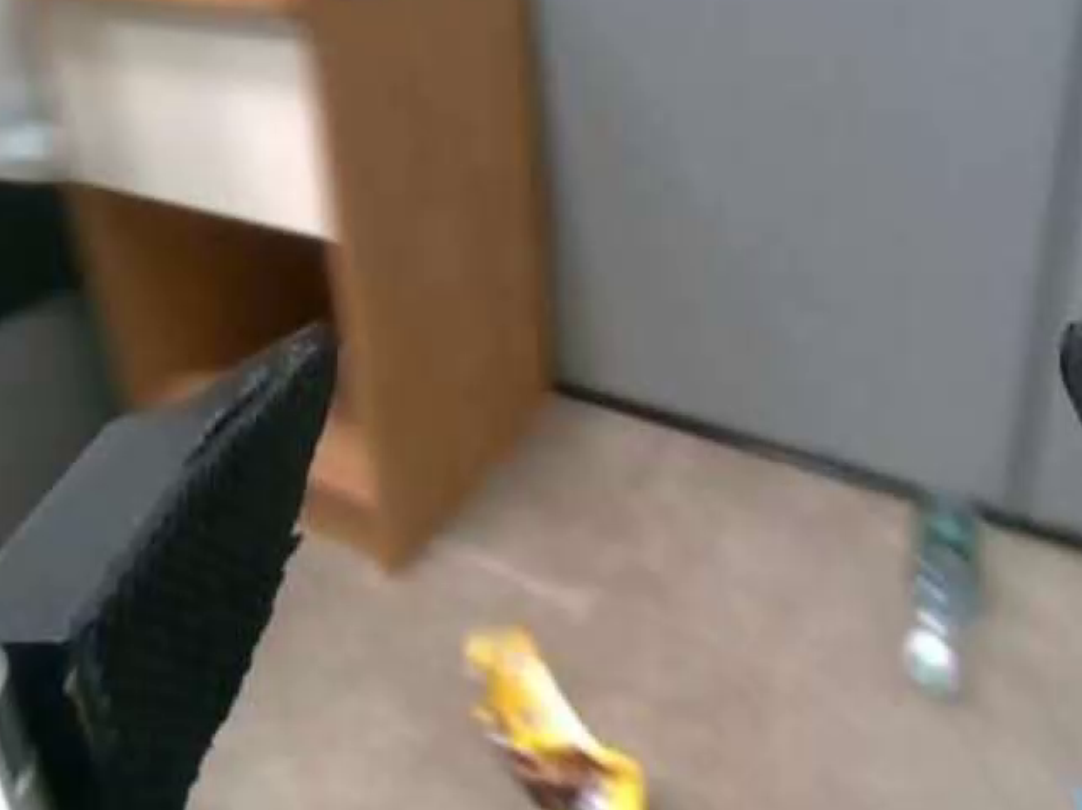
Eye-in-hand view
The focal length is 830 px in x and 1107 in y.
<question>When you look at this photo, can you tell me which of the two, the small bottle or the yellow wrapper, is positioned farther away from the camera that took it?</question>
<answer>My answer is the small bottle.</answer>
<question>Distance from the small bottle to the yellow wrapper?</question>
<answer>Around 366 mm, point to point.</answer>
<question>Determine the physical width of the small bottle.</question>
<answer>60 mm, roughly.</answer>
